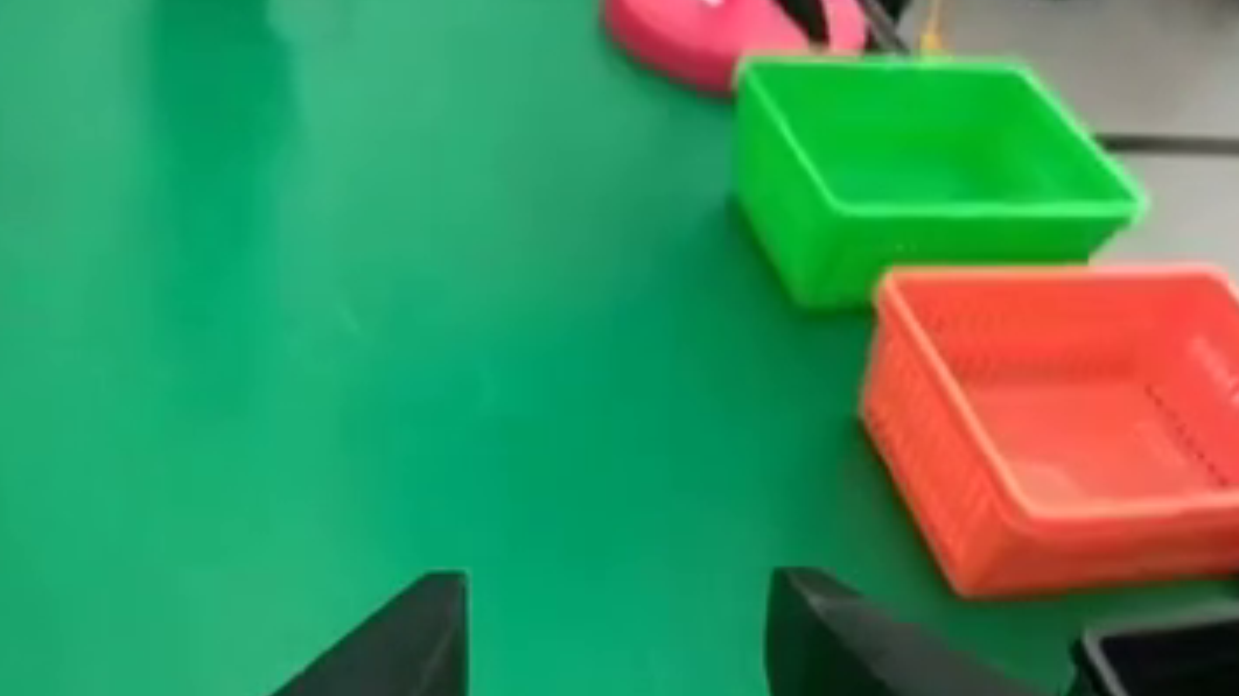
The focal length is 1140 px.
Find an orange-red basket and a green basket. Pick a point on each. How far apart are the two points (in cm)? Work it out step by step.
Orange-red basket: at (1118, 442), depth ≈ 44.7 cm
Green basket: at (915, 162), depth ≈ 55.3 cm
Offset in the image plane ≈ 14.2 cm
Depth offset = 55.3 − 44.7 = 10.6 cm
Distance = √(offset in the image plane² + depth offset²) = √(14.2² + 10.6²) = 17.7 cm
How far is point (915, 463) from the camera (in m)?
0.398
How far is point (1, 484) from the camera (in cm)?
35.5
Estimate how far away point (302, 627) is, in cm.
34.0
